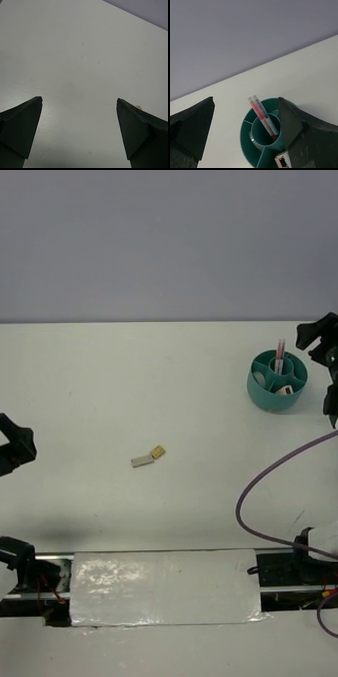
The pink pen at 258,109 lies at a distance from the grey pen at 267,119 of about 1.0 inches.
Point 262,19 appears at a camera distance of 14.4 inches.
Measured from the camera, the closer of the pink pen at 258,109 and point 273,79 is the pink pen at 258,109.
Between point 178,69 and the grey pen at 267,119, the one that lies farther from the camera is point 178,69.
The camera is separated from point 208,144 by 17.8 inches.
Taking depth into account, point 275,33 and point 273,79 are 5.7 inches apart.
